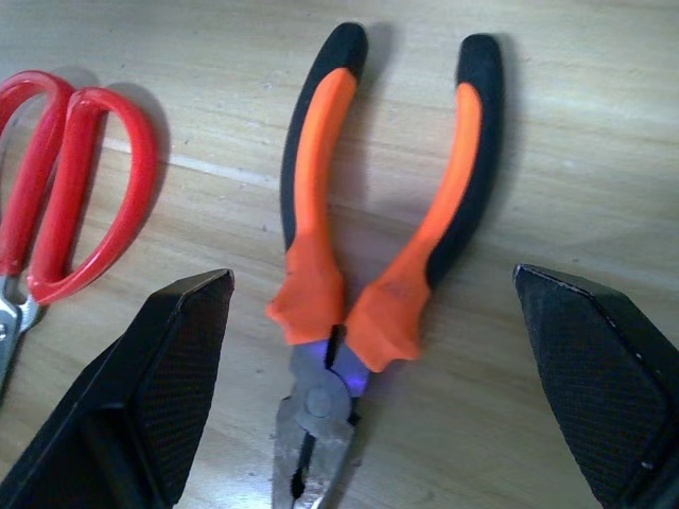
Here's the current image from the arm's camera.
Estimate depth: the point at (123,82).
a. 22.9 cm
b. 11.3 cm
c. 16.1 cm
c. 16.1 cm

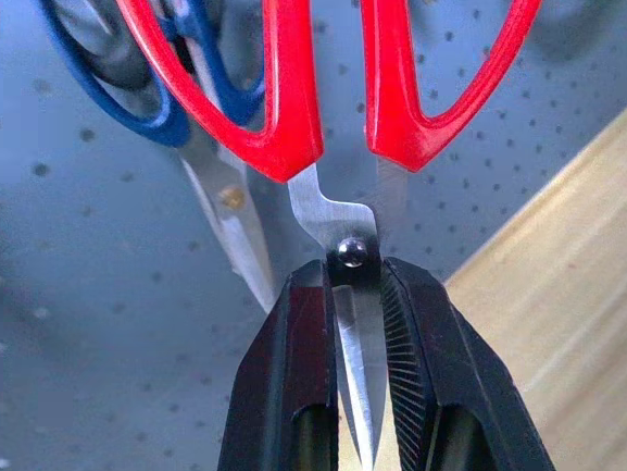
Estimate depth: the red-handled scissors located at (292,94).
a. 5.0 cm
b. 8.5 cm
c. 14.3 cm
b. 8.5 cm

